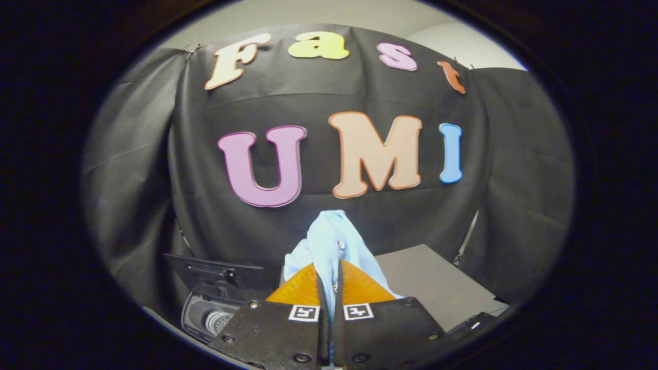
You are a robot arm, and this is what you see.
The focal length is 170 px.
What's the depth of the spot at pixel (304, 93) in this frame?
About 42.6 cm.

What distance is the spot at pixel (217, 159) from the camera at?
About 47.5 cm.

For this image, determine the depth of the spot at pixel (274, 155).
About 48.0 cm.

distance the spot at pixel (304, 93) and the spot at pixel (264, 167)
About 29.4 cm.

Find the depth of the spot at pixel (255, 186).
About 51.6 cm.

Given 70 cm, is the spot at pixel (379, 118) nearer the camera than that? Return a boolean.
True

